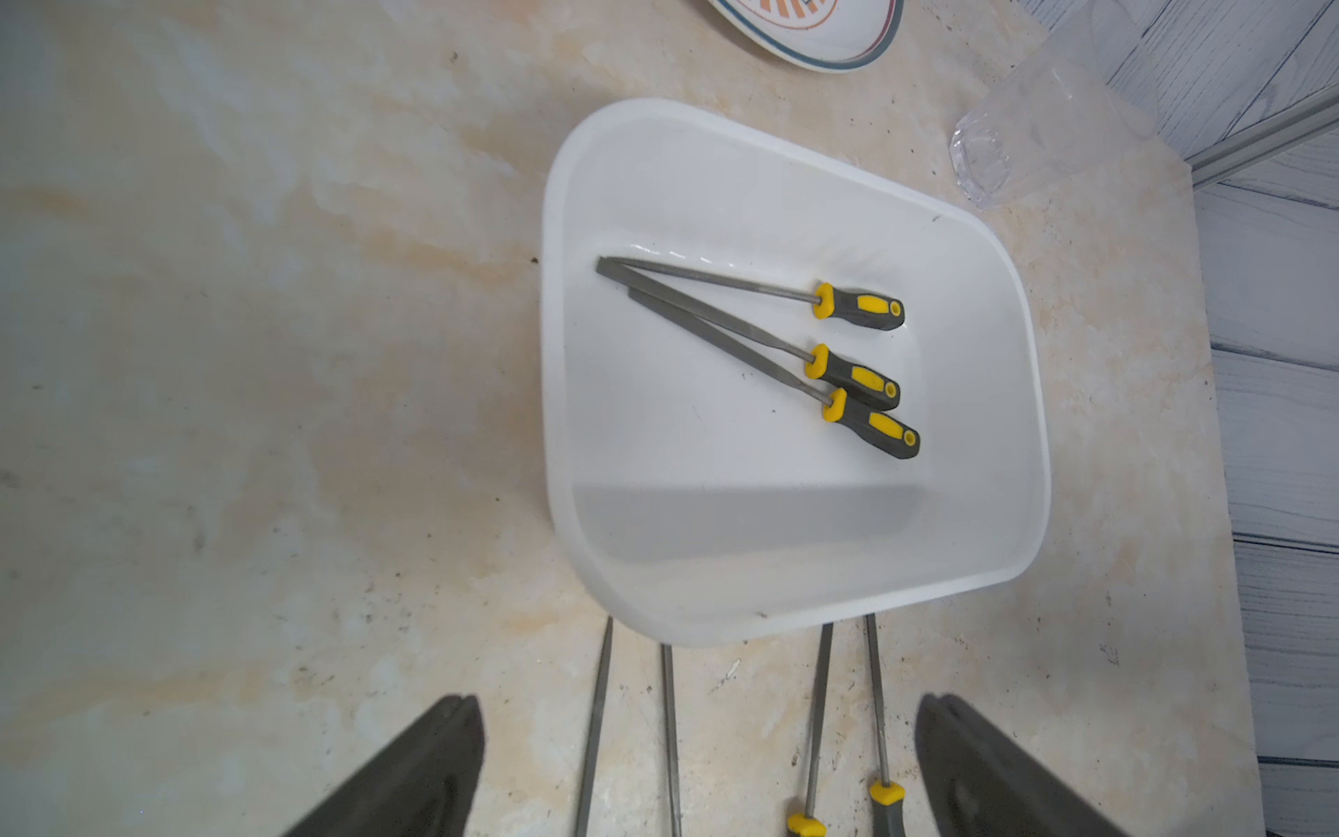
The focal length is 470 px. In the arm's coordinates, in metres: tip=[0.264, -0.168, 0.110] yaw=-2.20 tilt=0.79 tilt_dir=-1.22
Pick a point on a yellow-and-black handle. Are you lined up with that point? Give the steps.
Yellow-and-black handle: at (867, 309)
Spot straight below the gripper: (554, 611)
Gap right in the image: about 0.156 m
Gap up in the image: about 0.136 m
Image right, in the arm's axes = (cos(yaw), sin(yaw)) = (cos(-2.20), sin(-2.20)) = (-0.589, -0.808)
Image up, in the arm's axes = (-sin(yaw), cos(yaw)) = (0.808, -0.589)
Move = gap right * image right + gap up * image up = 0.156 * (-0.589, -0.808) + 0.136 * (0.808, -0.589) = (0.018, -0.206) m
Target = tip + move = (0.264, -0.168) + (0.018, -0.206) = (0.282, -0.374) m
Length of the move = sqrt(0.018^2 + (-0.206)^2) = 0.207 m
Lined up (within 0.02 m)? 0.207 >= 0.02, so no
